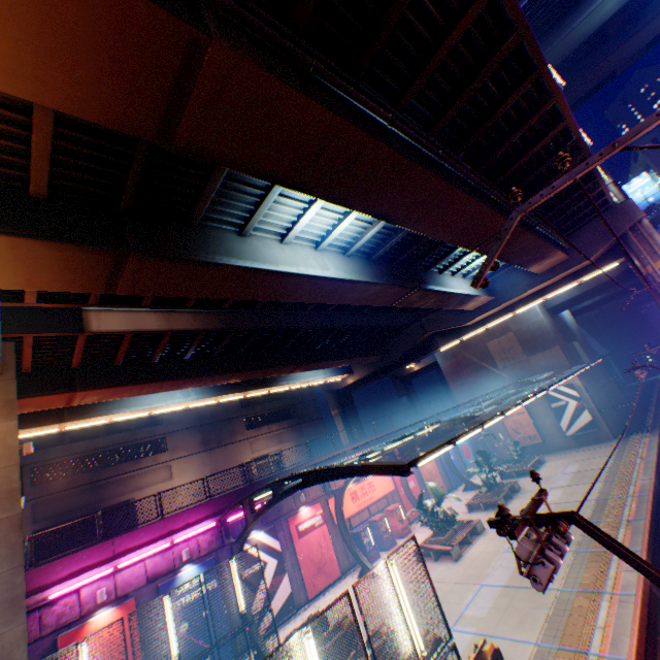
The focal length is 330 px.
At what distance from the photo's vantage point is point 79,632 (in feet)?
42.1

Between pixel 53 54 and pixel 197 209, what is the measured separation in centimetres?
503

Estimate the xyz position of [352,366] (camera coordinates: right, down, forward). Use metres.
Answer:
(2.48, 4.10, 36.94)

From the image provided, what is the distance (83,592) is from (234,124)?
1823 centimetres

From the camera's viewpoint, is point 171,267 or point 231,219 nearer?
point 171,267

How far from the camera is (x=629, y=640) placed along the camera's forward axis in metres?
9.39

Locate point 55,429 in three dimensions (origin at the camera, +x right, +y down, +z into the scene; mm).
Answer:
(-16383, 5932, 19672)

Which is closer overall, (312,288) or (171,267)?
(171,267)

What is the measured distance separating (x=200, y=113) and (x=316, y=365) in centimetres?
2242

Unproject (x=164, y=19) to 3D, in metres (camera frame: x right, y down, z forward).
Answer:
(-2.32, -4.36, 4.63)

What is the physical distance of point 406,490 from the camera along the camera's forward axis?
25.6 metres

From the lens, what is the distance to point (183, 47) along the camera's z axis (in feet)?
16.4

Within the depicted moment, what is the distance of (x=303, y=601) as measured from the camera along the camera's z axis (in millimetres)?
18516

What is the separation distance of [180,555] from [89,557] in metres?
3.81

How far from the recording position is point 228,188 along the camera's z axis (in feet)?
31.8

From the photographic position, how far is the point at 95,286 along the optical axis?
9.26m

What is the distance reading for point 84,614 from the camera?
43.3ft

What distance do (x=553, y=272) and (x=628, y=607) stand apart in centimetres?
1906

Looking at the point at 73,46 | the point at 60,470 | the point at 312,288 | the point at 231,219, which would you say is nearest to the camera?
the point at 73,46

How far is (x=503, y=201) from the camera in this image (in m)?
13.6

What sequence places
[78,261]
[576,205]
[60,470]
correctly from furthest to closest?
[60,470] > [576,205] > [78,261]

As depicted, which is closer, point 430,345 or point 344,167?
point 344,167

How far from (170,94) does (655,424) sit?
40.7 metres
